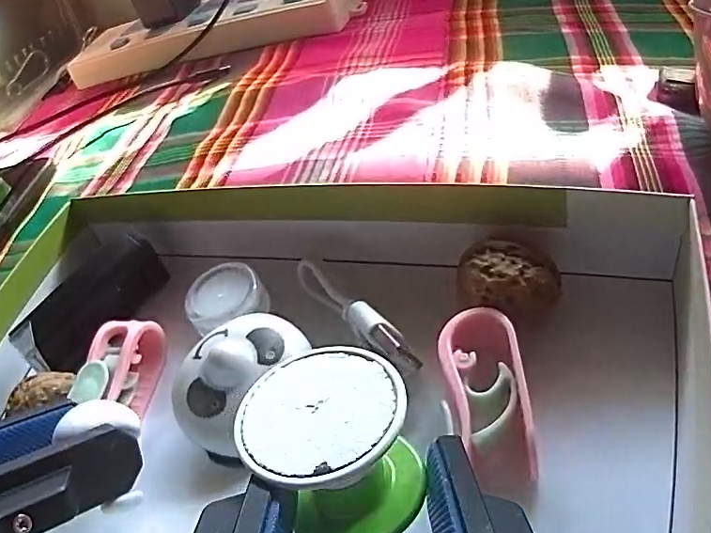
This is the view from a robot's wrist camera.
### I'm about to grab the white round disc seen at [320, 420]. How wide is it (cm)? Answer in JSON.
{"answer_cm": 3.4}

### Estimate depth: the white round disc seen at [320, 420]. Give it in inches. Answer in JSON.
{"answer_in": 4.2}

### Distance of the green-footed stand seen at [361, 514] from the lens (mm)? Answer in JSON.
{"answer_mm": 113}

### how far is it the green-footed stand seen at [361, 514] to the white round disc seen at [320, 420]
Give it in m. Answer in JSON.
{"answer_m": 0.024}

